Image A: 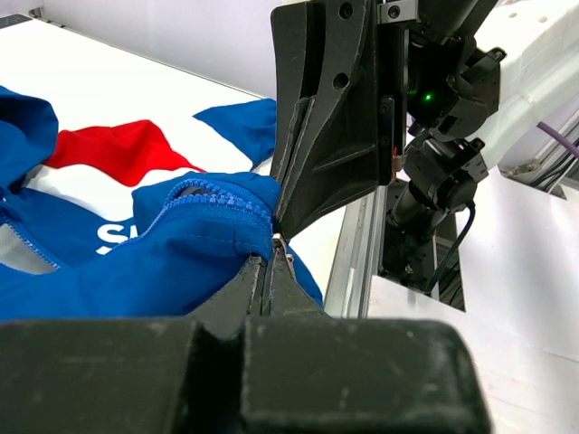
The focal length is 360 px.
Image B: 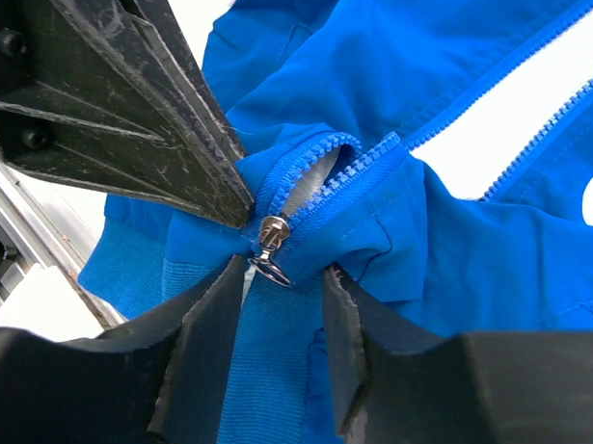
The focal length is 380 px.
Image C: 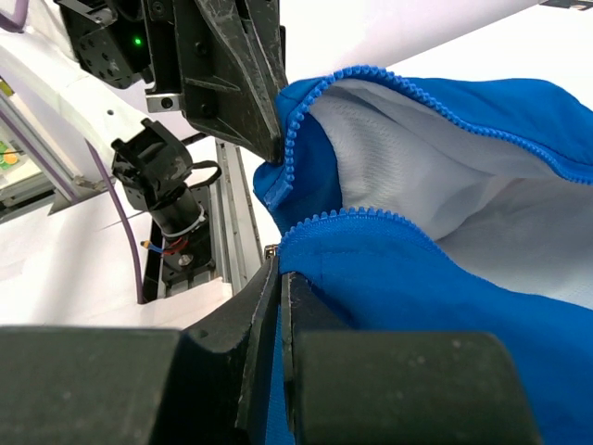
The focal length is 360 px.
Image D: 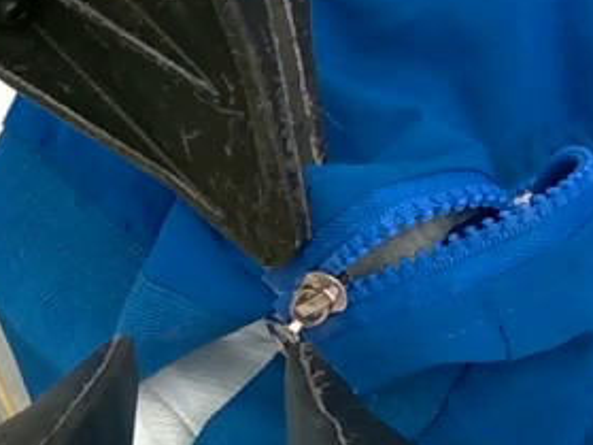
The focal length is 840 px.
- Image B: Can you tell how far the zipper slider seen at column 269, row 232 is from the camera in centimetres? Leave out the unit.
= 12.6
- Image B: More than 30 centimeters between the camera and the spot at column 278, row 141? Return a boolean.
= False
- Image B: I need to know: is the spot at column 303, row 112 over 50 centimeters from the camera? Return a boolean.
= False
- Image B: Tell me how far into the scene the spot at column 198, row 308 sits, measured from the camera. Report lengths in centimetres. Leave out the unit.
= 9.3
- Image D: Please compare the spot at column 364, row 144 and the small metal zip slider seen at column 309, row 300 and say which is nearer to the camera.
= small metal zip slider seen at column 309, row 300
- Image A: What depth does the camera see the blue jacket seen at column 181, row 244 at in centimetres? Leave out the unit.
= 14.3
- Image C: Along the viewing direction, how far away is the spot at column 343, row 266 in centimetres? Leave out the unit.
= 12.7
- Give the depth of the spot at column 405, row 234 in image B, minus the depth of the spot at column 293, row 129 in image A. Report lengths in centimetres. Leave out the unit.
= -3.3
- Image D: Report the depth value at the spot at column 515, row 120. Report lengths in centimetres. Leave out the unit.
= 22.1
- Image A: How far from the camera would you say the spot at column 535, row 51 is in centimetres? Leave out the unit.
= 29.9
